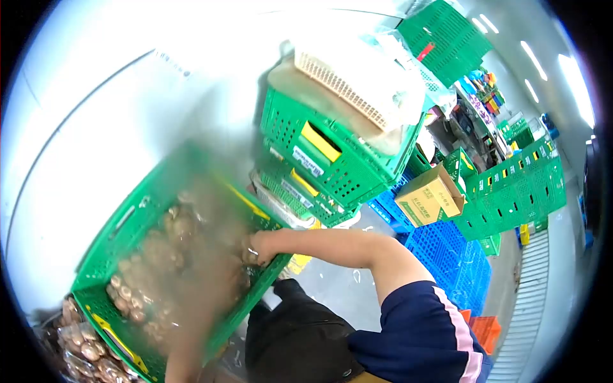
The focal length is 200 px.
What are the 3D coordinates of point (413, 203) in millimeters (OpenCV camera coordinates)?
(872, 122, 1322)

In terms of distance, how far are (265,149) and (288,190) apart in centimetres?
19.9

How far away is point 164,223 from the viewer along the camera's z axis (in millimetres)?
495

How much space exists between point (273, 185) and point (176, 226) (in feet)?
2.030

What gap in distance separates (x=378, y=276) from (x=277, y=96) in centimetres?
45.4

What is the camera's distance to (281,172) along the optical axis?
2.433 ft

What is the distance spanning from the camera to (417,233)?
4.828 ft

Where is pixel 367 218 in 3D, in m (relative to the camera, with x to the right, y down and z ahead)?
(0.616, 0.287, 1.697)

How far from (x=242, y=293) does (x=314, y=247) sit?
0.963 ft

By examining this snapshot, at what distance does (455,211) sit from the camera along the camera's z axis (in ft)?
3.597

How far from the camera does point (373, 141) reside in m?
0.426

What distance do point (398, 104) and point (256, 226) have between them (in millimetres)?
573

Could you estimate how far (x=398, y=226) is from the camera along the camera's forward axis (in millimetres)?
1502

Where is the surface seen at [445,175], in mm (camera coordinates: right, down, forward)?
(1045, -87, 1121)

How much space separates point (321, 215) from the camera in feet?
2.500

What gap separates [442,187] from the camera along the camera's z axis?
1.118 meters

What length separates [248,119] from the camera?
0.653 m
